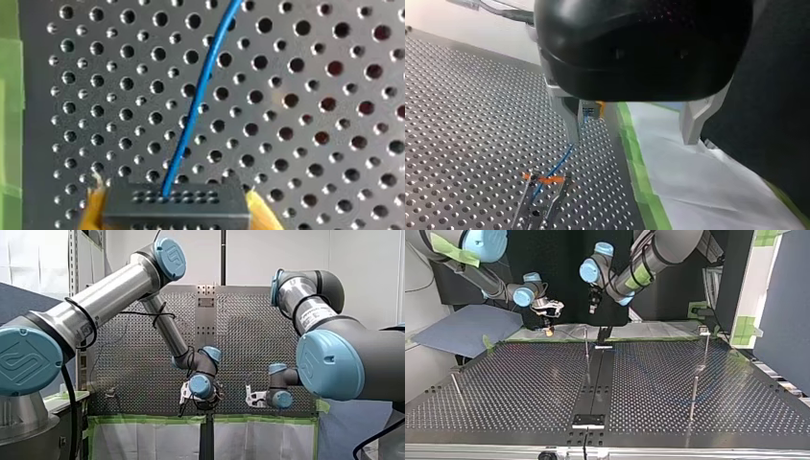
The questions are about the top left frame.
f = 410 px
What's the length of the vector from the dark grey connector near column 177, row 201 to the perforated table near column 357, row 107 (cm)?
~15.7 cm
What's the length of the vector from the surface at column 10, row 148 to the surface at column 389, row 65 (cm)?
~24.8 cm
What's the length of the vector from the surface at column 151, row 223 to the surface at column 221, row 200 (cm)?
~2.1 cm
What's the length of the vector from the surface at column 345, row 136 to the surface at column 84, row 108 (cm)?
~16.2 cm
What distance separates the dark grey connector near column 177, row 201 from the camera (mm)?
I'd estimate 117 mm.
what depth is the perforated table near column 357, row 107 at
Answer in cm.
Looks like 23.9 cm.
